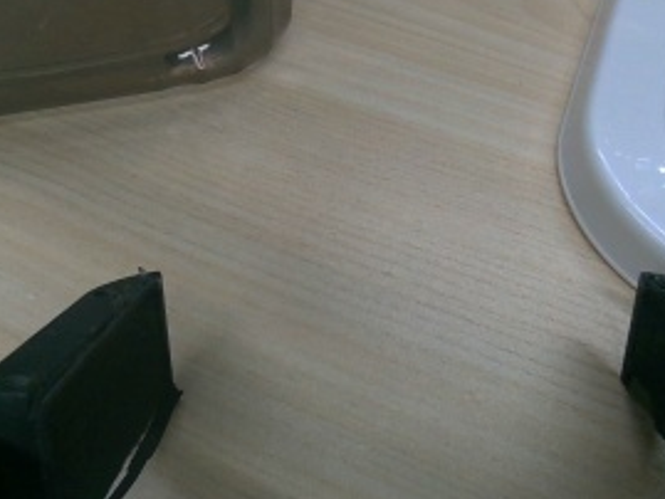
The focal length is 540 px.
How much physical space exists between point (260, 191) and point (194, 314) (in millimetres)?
32

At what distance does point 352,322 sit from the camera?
0.352 feet

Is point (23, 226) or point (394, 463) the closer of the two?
point (394, 463)

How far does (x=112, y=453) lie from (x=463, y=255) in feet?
0.248

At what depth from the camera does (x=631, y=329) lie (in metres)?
0.083

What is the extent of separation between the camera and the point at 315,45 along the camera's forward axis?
146 mm

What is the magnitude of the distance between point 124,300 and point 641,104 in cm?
11.3

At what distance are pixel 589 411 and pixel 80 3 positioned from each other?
0.533 ft

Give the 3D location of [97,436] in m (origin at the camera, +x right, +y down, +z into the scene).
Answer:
(-0.029, 0.023, 0.067)

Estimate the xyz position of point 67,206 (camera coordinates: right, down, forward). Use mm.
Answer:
(-60, -10, 124)

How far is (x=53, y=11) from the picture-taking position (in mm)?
148

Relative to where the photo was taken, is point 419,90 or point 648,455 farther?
point 419,90

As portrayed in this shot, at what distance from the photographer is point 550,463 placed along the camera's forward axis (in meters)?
0.093

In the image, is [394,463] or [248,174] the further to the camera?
[248,174]

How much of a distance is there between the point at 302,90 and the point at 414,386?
80mm

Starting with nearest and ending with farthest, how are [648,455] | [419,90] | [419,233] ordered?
[648,455]
[419,233]
[419,90]

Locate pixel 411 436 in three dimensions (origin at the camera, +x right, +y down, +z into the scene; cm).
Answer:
(1.4, 3.4, 9.6)

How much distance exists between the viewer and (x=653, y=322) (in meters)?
0.078

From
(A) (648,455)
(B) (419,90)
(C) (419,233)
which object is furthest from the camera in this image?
(B) (419,90)

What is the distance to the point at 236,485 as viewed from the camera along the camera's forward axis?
9.3 centimetres

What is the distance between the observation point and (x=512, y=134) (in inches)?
5.09

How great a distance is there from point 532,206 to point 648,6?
6.4cm

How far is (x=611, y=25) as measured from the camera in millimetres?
130
